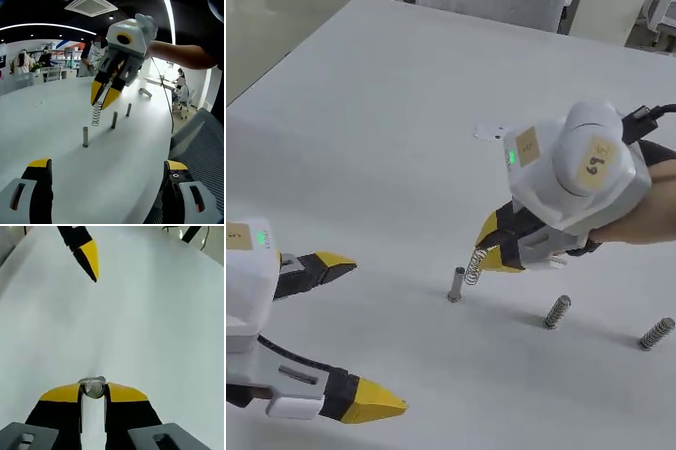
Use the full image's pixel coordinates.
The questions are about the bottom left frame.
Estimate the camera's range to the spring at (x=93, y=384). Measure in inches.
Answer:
Approximately 5 inches
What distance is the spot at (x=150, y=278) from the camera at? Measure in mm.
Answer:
Approximately 341 millimetres
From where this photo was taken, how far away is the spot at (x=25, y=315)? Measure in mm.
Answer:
Approximately 232 millimetres
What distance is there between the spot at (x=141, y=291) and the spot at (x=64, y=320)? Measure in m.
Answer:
Approximately 0.16 metres
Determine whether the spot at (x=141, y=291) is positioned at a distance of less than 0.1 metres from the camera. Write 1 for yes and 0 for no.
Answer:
0
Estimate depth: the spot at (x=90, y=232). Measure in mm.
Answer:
Approximately 335 millimetres
